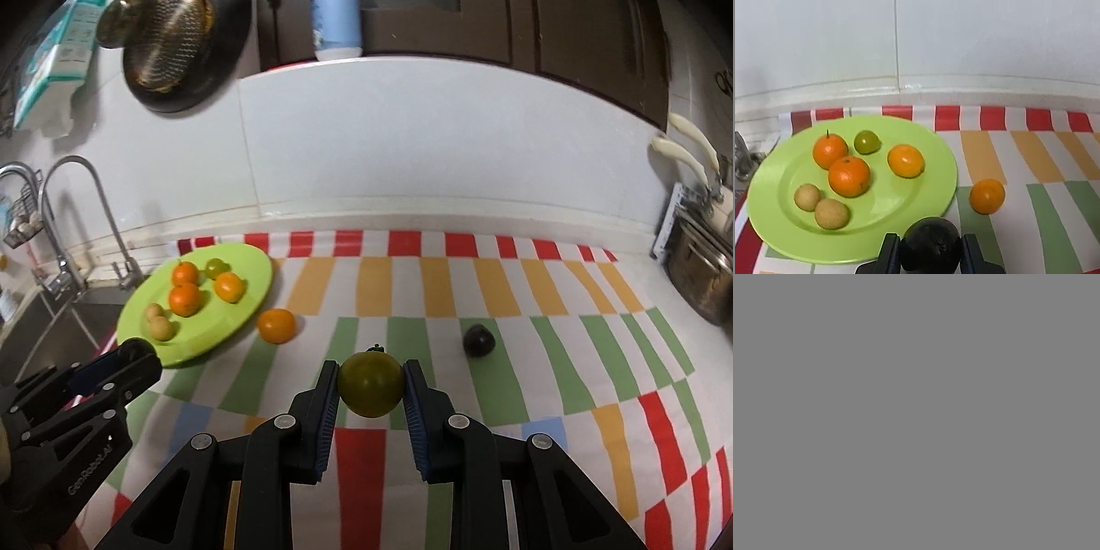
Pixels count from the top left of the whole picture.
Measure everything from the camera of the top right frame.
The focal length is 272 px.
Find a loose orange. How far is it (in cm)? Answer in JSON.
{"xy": [987, 197], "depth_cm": 23.1}
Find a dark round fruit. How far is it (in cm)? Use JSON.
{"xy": [931, 255], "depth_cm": 10.3}
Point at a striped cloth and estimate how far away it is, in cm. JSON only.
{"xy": [1087, 226], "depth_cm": 22.8}
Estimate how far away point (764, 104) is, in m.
0.342
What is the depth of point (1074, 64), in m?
0.350
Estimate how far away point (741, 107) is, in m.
0.337
